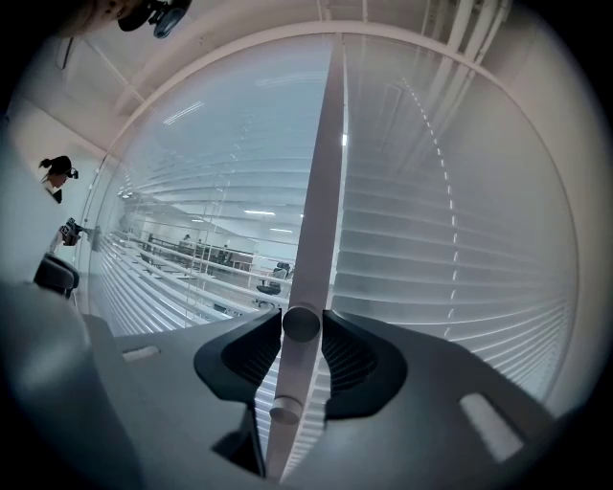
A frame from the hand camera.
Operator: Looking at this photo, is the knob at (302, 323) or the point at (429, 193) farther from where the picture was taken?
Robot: The point at (429, 193)
